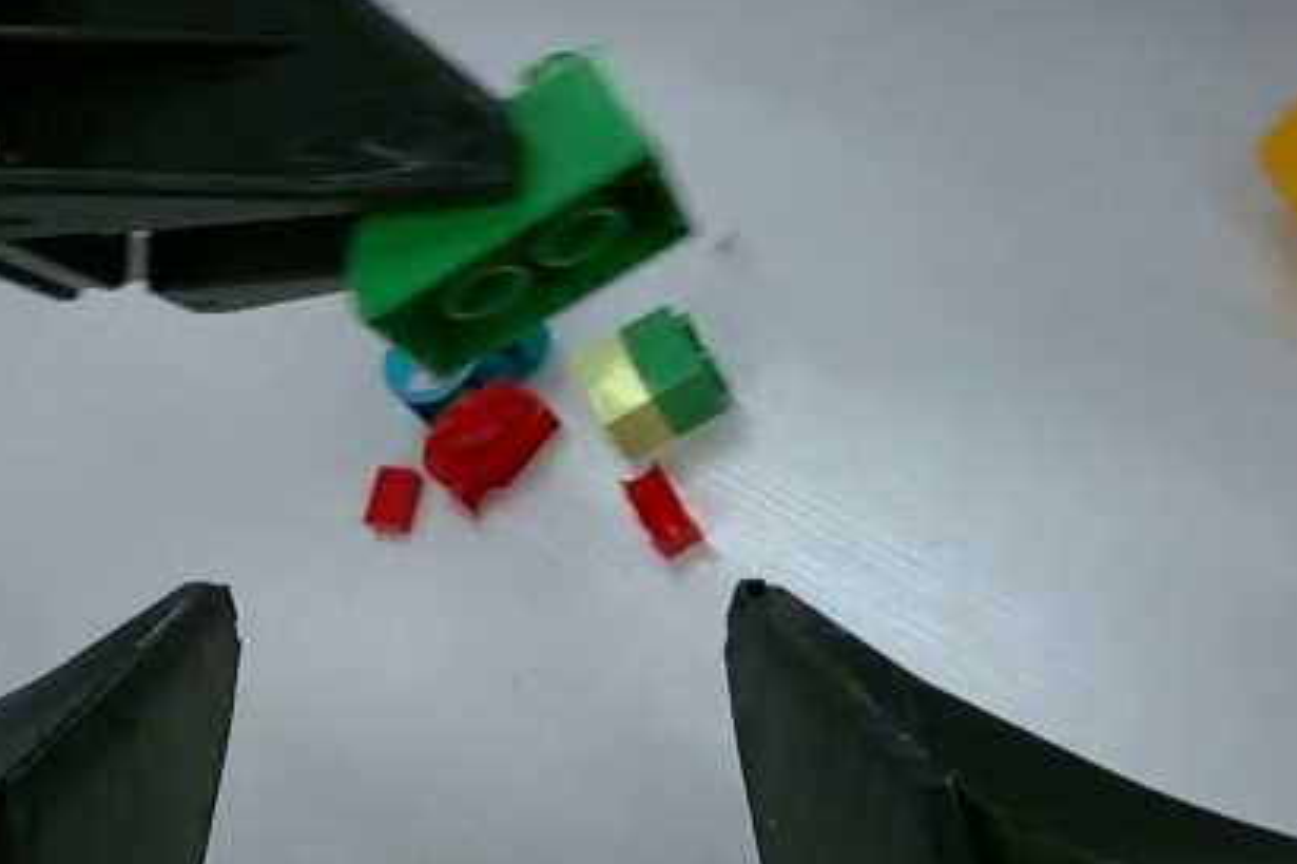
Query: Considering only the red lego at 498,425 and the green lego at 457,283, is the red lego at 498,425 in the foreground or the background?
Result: The background
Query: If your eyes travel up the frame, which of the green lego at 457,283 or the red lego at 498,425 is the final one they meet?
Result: The green lego
